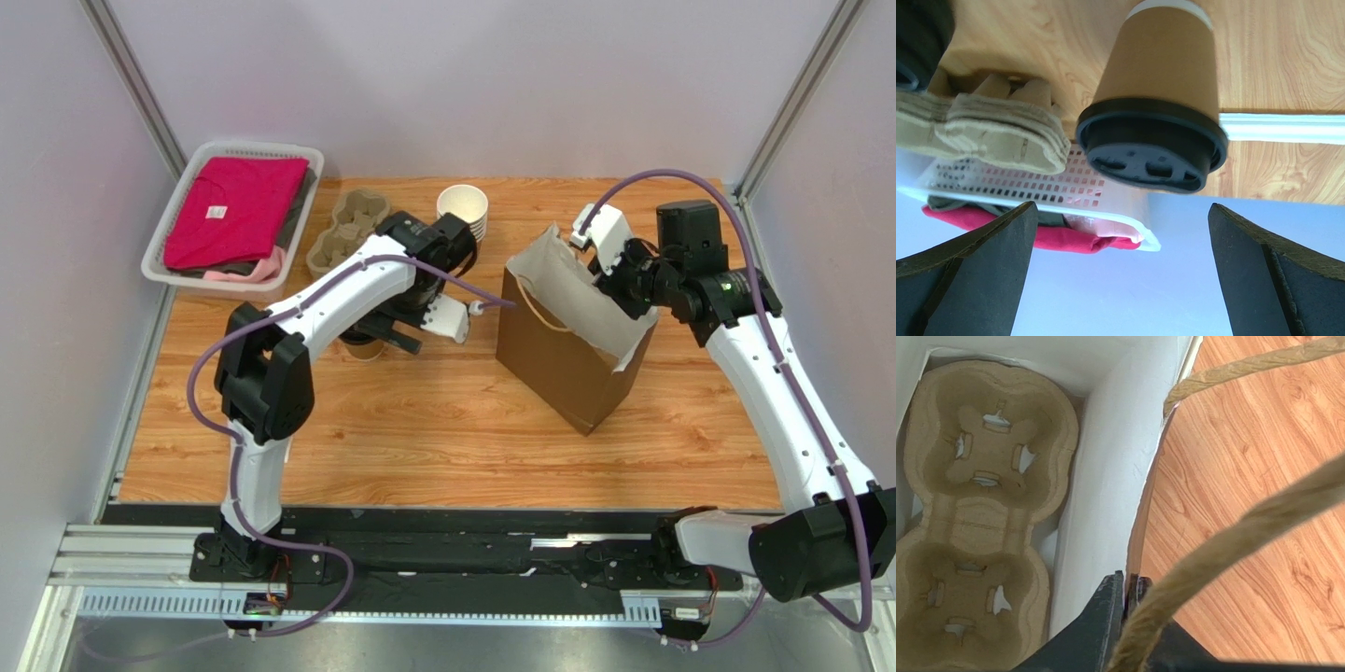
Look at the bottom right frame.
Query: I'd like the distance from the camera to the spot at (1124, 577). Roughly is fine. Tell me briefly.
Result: I'd estimate 5 inches.
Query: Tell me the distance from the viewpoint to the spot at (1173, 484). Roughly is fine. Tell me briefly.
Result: The camera is 16 inches from the spot at (1173, 484).
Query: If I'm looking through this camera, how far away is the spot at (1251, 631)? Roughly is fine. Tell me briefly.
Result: Around 17 inches.
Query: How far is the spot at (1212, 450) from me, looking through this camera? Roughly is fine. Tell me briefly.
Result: Somewhere near 16 inches.
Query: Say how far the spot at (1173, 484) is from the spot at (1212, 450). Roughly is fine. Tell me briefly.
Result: About 2 inches, straight-line.
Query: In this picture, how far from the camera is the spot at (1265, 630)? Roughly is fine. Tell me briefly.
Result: Somewhere near 17 inches.
